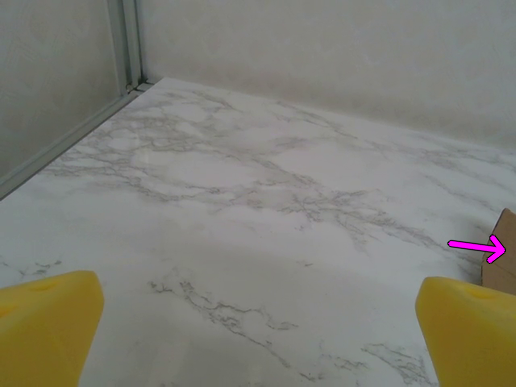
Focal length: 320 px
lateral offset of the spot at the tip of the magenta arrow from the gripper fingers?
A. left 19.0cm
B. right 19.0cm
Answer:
B.
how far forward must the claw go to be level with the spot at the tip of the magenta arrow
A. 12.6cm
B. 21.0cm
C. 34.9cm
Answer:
A.
